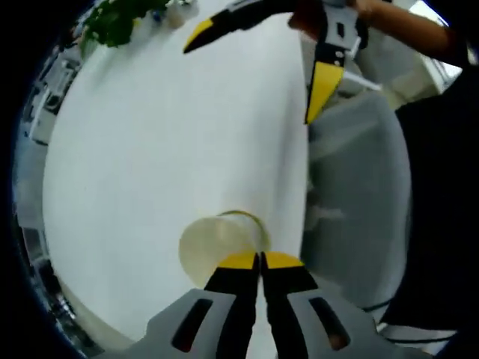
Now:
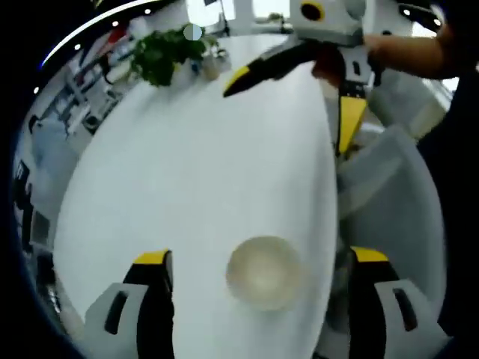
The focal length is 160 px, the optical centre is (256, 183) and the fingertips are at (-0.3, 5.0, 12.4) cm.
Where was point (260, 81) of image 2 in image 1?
[226, 33]
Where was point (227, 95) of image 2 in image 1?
[187, 51]
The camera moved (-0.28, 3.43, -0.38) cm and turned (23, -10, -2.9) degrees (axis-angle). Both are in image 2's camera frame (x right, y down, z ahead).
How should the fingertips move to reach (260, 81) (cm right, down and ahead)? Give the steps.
In image 1: (226, 33)
Lens distortion: too large to triangulate
Depth by eye ≈ 16.9 cm
Right of the camera ≈ 0.6 cm
Down from the camera ≈ -12.8 cm
From the fingertips = (right, down, depth) − fingertips = (0.6, -12.8, 16.9) − (-0.3, 5.0, 12.4) = (0.9, -17.8, 4.5) cm
If I closed now, would that point be between the fingertips? no
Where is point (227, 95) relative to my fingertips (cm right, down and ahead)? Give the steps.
In image 1: (187, 51)
Lens distortion: too large to triangulate
Depth by eye ≈ 17.8 cm
Right of the camera ≈ -3.7 cm
Down from the camera ≈ -11.3 cm
From the fingertips = (right, down, depth) − fingertips = (-3.7, -11.3, 17.8) − (-0.3, 5.0, 12.4) = (-3.4, -16.3, 5.4) cm
If I closed now, would that point be between the fingertips? no
